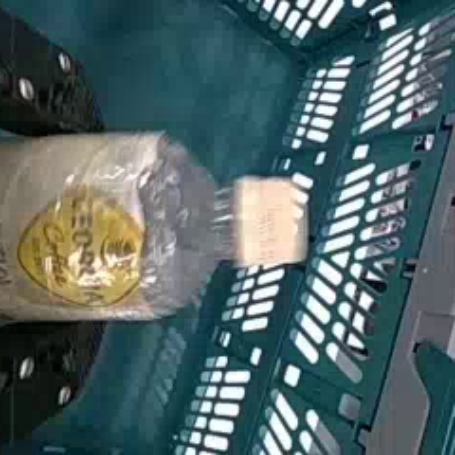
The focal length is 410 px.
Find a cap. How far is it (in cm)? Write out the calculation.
Position in the image: (272, 220)
Opposite edges: (270, 177), (270, 266)
Span in the image = 266 - 177 = 89 px
True span ~ 3.3 cm
Distance from the camera = focal length * true span / span in the image = 410 * 3.3 / 89 = 15.2 cm
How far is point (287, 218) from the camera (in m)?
0.153
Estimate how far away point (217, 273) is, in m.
0.394
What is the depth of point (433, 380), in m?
0.203
